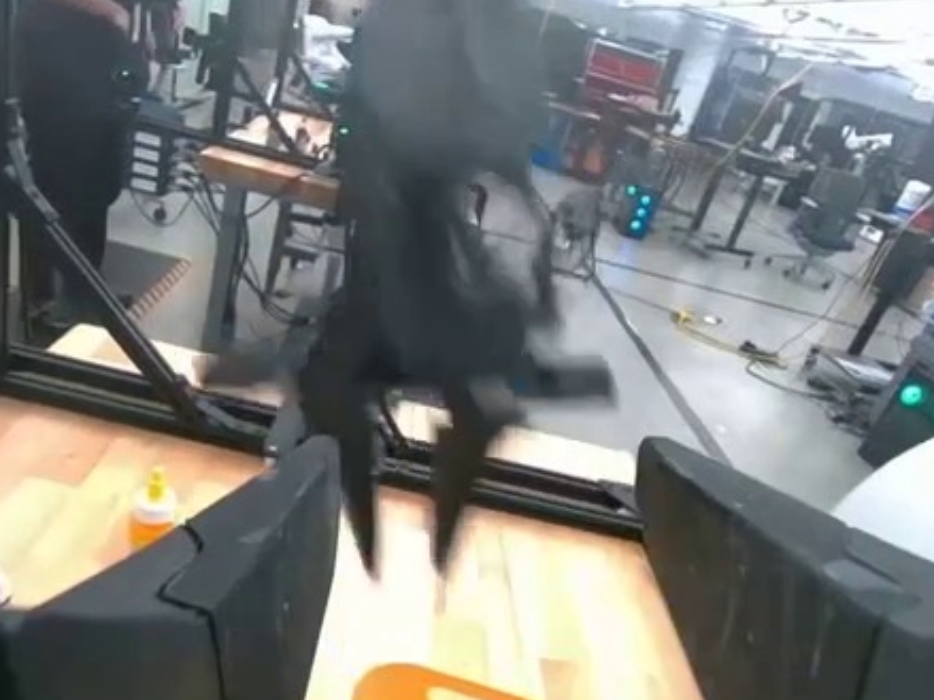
Along the gripper's pointing direction, how far is the fingertip plane from the bottle at (154, 505), in inches? A rough figure will do. Return JSON.
=> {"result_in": 13}
Sideways, where's the bottle at (154, 505) compared to the fingertips, in inches? A rough figure will do. Return JSON. Use signs: + is right.
=> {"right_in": -8}
